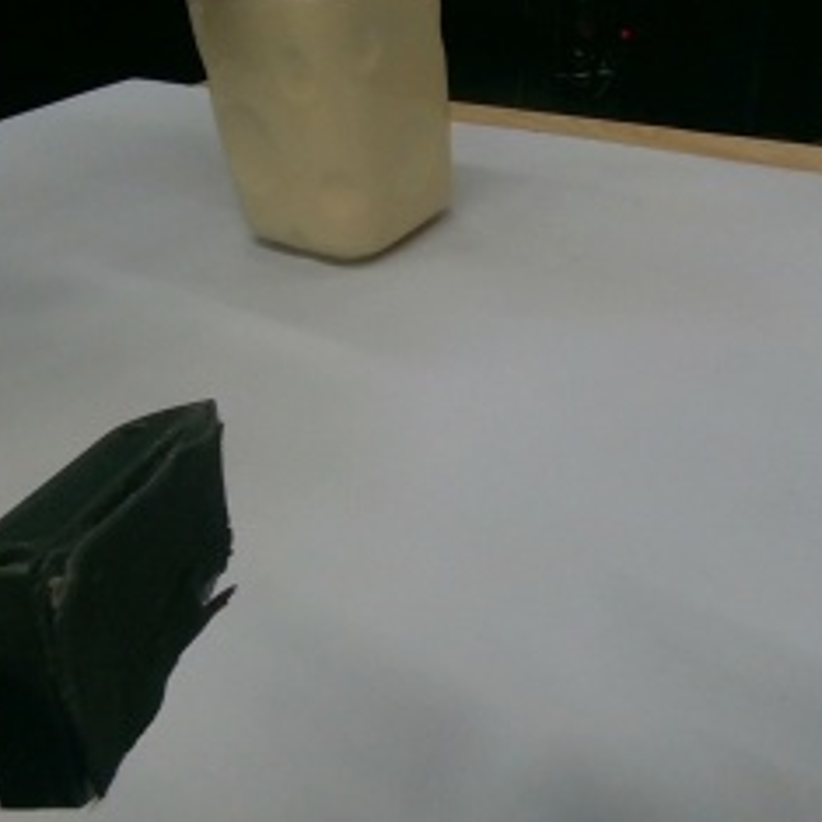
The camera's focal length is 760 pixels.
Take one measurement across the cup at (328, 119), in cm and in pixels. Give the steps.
Physical size ~ 9.9 cm
Edges: (218, 125), (448, 113)
Size in the image = sqrt((448 - 218)**2 + (125 - 113)**2) = 230 px
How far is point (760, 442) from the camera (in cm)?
22.6
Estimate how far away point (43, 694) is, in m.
0.063
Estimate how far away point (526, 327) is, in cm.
28.7
